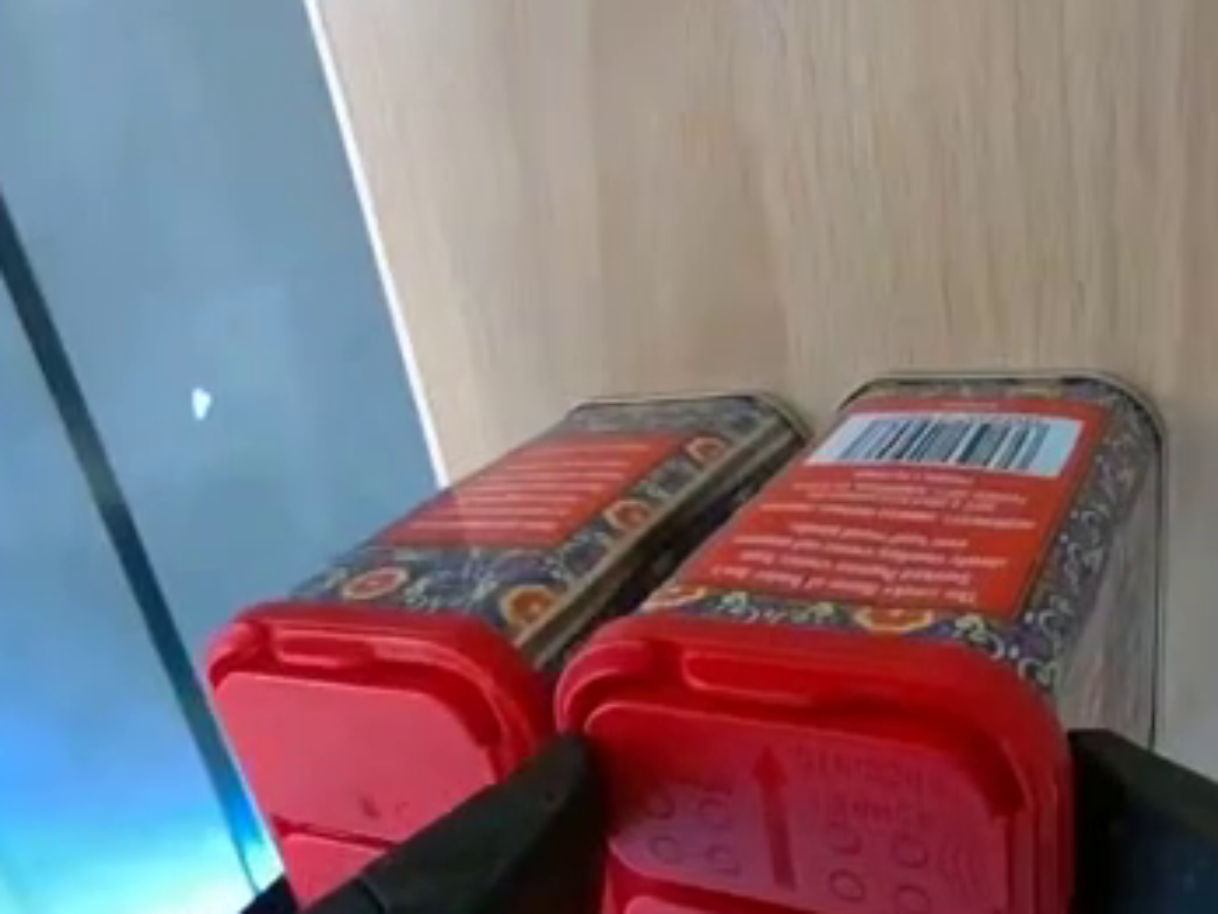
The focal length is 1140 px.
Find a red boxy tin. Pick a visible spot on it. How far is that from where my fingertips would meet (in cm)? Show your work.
Where the fingertips would meet: pixel (844, 782), depth ≈ 11.0 cm
Red boxy tin: pixel (827, 695), depth ≈ 9.2 cm
Forward = object depth − fingertip depth = 9.2 − 11.0 = -1.8 cm
Right of the fingertips ≈ -0.3 cm
Down from the fingertips ≈ -1.0 cm
Straight-line distance = √(forward² + right² + down²) = √((-1.8)² + (-0.3)² + (-1.0)²) = 2.1 cm
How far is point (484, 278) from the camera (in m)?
0.180
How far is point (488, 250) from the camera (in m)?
0.177
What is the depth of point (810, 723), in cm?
9.1
